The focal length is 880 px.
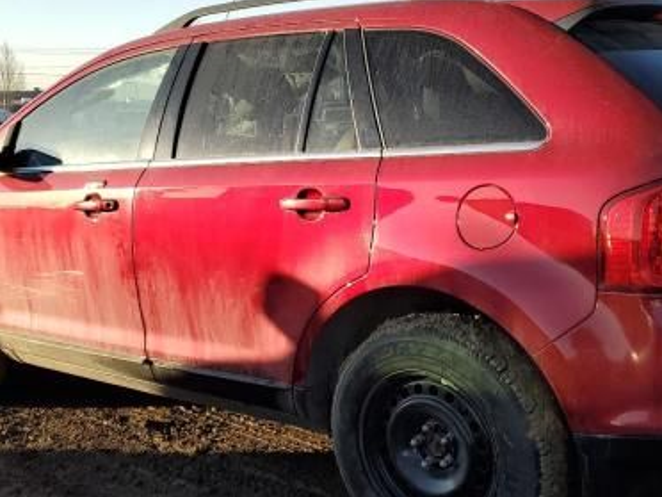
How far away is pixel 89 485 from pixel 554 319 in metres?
2.20

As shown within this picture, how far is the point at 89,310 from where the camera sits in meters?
3.90

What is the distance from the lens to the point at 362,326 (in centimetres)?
310

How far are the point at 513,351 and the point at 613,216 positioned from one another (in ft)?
1.70

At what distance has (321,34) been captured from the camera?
329cm

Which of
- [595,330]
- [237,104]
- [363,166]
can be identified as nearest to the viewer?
[595,330]

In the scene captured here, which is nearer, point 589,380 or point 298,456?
point 589,380

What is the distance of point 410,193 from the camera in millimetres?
2797

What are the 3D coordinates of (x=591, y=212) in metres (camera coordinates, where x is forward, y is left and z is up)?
(2.42, -0.73, 0.10)

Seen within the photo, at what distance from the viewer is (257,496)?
351cm

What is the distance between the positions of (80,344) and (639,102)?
8.58ft

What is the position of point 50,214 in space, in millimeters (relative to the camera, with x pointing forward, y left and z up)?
(3995, 1231, 148)

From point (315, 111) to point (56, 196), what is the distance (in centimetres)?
141

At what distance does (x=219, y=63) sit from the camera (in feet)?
11.9

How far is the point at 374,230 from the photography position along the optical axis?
2861mm

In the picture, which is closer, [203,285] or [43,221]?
[203,285]

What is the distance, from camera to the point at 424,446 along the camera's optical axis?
2.91 m

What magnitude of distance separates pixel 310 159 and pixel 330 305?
21.1 inches

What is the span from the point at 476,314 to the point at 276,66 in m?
1.31

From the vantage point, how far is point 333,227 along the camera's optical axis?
9.75 ft

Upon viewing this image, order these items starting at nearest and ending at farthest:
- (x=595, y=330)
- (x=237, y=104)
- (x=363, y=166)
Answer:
(x=595, y=330) → (x=363, y=166) → (x=237, y=104)

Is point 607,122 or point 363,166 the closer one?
point 607,122

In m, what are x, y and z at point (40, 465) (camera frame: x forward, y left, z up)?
(3.96, 1.28, -0.96)
